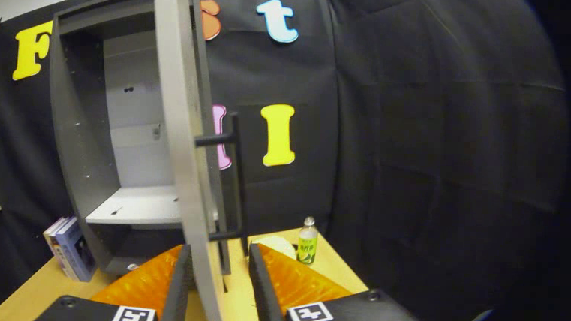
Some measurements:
viewer distance to the shoe cabinet seen at x=93, y=128 (cm) = 54
the point at x=323, y=6 depth (from camera) (cm) = 109
nearest pick (the bottle seen at x=308, y=241, the point at x=227, y=103) = bottle seen at x=308, y=241
the point at x=407, y=93 depth from viewpoint (cm) = 86
range to the point at x=290, y=16 (cm) = 102
farther one between the point at x=367, y=174 and the point at x=159, y=262 = point at x=367, y=174
true distance the shoe cabinet seen at x=93, y=128 to the bottle seen at x=308, y=241 (cm) = 77
